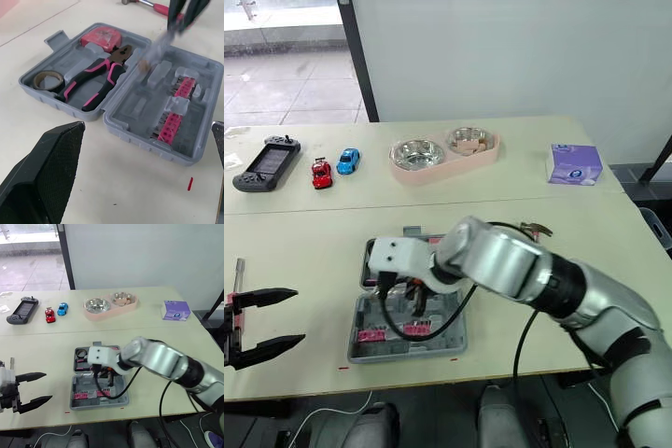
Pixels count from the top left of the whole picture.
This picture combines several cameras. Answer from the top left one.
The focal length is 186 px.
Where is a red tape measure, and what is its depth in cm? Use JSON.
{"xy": [100, 35], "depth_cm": 31.9}
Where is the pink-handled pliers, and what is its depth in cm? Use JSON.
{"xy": [108, 85], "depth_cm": 25.1}
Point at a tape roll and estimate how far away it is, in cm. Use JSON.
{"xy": [48, 79], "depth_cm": 25.3}
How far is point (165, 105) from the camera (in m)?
0.243
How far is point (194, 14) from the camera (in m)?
0.205
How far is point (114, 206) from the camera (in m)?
0.173
